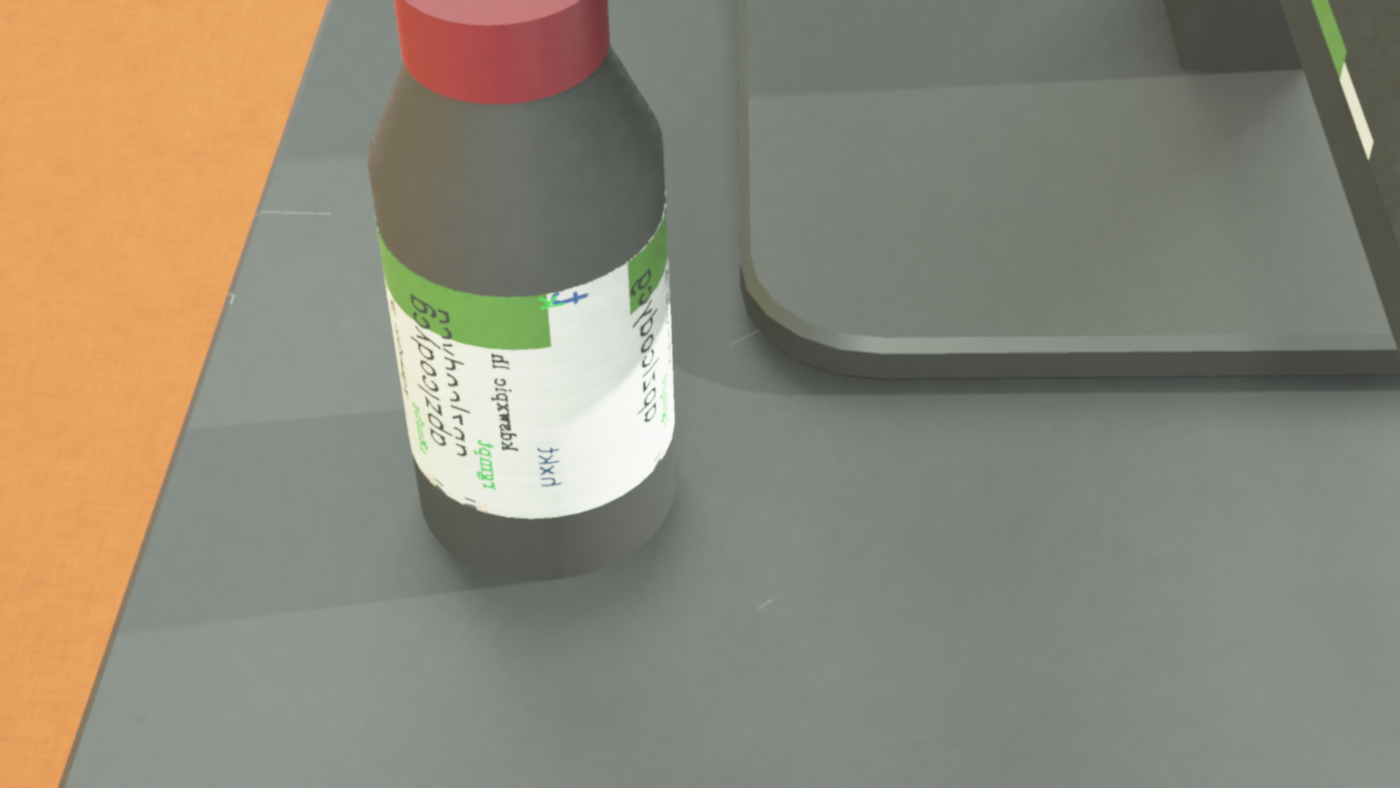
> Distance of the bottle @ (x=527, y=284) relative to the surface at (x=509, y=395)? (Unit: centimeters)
around 2.2 cm
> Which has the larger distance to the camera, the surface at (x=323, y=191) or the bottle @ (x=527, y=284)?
the surface at (x=323, y=191)
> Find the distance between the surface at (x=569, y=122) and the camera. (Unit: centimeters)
around 30.4 cm
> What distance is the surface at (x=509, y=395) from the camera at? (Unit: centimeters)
around 32.8 cm
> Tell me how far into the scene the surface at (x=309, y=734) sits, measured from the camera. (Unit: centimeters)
around 33.4 cm
